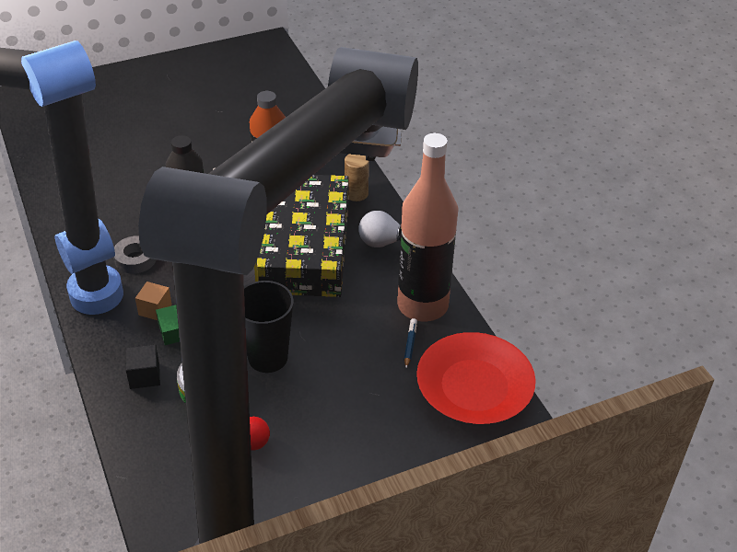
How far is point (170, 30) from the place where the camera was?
6.543 feet

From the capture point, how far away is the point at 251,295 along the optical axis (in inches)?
56.22

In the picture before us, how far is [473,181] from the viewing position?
3.021 meters

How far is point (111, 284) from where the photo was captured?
152.4cm

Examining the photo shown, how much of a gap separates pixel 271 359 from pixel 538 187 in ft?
5.685

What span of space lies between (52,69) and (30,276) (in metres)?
1.644

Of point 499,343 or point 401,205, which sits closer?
point 499,343

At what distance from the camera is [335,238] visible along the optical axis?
1567mm

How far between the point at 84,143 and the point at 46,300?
3.613ft

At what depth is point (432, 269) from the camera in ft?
4.772

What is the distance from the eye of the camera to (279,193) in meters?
0.850

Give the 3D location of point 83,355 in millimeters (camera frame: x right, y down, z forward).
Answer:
(-400, 112, 1473)

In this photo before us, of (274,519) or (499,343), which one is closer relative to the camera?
(274,519)

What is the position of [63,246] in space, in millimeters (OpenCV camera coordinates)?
(-420, -41, 1445)

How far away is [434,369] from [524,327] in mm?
1207

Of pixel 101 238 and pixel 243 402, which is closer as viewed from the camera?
pixel 243 402

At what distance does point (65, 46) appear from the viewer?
119.8cm
